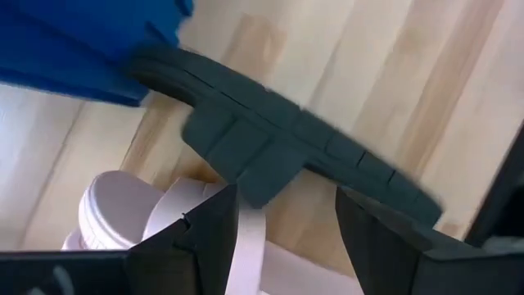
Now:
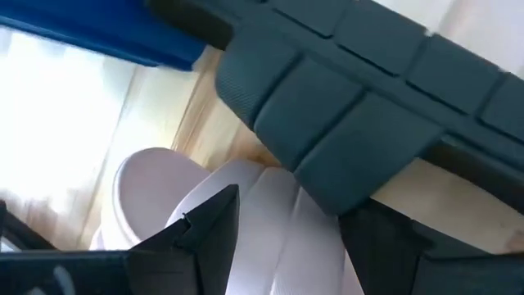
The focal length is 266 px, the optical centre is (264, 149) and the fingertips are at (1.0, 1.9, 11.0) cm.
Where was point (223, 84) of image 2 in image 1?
[186, 131]
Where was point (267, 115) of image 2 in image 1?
[216, 151]
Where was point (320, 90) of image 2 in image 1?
[246, 137]
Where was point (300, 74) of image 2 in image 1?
[235, 127]
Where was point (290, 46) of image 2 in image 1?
[228, 111]
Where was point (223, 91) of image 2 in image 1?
[186, 135]
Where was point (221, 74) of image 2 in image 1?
[188, 127]
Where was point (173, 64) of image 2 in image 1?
[125, 103]
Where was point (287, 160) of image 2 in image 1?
[230, 176]
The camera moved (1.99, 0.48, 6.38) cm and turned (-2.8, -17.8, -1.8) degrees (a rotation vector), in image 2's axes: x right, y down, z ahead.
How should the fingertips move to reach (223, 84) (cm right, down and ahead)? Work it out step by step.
Same point in image 1: (186, 131)
Lens distortion: small
Corrected for the turn = (186, 131) rotated by (2.8, 17.8, 1.8) degrees = (271, 118)
Shift in x = 271 − 223 = 48 px
Pixels from centre = 271 − 264 = 7 px
Depth = (focal length × move right − pixels from centre × move ahead) / shift = (266 × 1.99 − 7 × 6.38) / 48 = (529.34 − 44.66) / 48 = 484.68 / 48 = 10.1 cm
Right of the camera = (x − centre x) × depth / focal length = (223 − 264) × 10.1 / 266 = -1.6 cm
Down from the camera = (y − centre y) × depth / focal length = (84 − 149) × 10.1 / 266 = -2.5 cm
Offset = (right, down, depth) − fingertips = (-1.6, -2.5, 10.1) − (1.0, 1.9, 11.0) = (-2.6, -4.4, -0.9) cm
Is that point where the fingertips would close? no
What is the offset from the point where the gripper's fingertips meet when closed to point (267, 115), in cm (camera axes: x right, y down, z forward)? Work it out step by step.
Same point in image 1: (216, 151)
Lens distortion: small
Corrected for the turn = (216, 151) rotated by (2.8, 17.8, 1.8) degrees = (300, 138)
Shift in x = 300 − 267 = 33 px
Pixels from centre = 300 − 264 = 36 px
Depth = (focal length × move right − pixels from centre × move ahead) / shift = (266 × 1.99 − 36 × 6.38) / 33 = (529.34 − 229.68) / 33 = 299.66 / 33 = 9.1 cm
Right of the camera = (x − centre x) × depth / focal length = (267 − 264) × 9.1 / 266 = 0.1 cm
Down from the camera = (y − centre y) × depth / focal length = (115 − 149) × 9.1 / 266 = -1.2 cm
Offset = (right, down, depth) − fingertips = (0.1, -1.2, 9.1) − (1.0, 1.9, 11.0) = (-0.9, -3.1, -1.9) cm
Is that point where the fingertips would close? no
